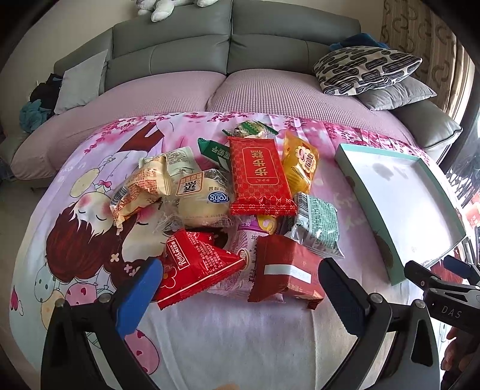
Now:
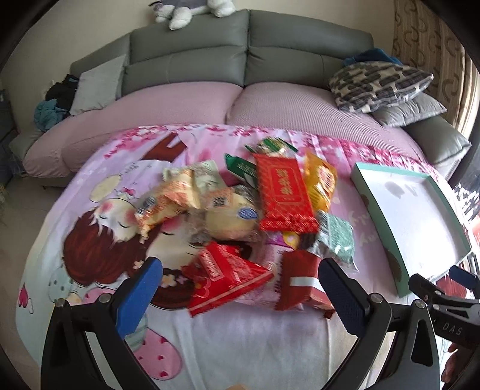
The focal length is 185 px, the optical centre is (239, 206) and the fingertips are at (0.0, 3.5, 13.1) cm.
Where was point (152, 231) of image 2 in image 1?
[127, 222]
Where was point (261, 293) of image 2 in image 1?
[235, 282]
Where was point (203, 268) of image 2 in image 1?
[171, 257]
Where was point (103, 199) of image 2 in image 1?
[81, 194]
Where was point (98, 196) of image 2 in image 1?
[78, 192]
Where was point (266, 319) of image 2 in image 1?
[244, 311]
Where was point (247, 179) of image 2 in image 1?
[221, 162]
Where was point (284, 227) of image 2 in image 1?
[258, 210]
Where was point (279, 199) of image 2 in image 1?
[252, 181]
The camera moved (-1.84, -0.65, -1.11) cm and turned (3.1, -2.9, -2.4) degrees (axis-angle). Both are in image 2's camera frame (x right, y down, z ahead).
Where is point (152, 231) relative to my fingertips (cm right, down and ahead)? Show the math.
In image 1: (127, 222)
Lens distortion: too large to triangulate
Estimated depth ≈ 21.6 cm
Right of the camera ≈ -11.0 cm
Down from the camera ≈ 3.2 cm
Offset = (right, down, depth) - fingertips = (-11.0, 3.2, 21.6) - (0.0, 3.5, 13.1) = (-11.0, -0.3, 8.5) cm
Is that point where the fingertips would close? no
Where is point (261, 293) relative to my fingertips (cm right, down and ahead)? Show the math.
In image 1: (235, 282)
Lens distortion: too large to triangulate
Estimated depth ≈ 14.6 cm
Right of the camera ≈ 1.9 cm
Down from the camera ≈ 7.5 cm
Offset = (right, down, depth) - fingertips = (1.9, 7.5, 14.6) - (0.0, 3.5, 13.1) = (1.9, 4.0, 1.5) cm
Is that point where the fingertips would close? no
